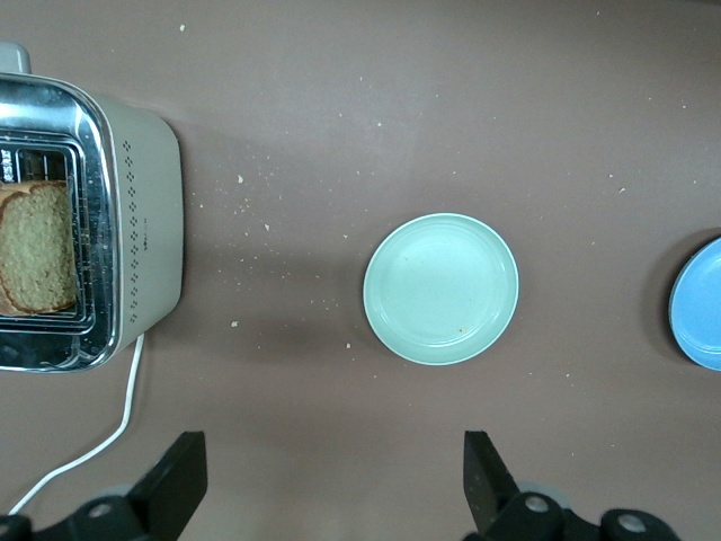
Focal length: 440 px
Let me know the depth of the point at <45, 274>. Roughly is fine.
35 centimetres

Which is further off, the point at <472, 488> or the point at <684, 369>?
the point at <684, 369>

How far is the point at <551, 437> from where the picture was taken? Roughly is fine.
63 centimetres

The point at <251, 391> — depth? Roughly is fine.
59 centimetres

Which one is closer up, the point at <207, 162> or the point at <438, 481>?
the point at <207, 162>

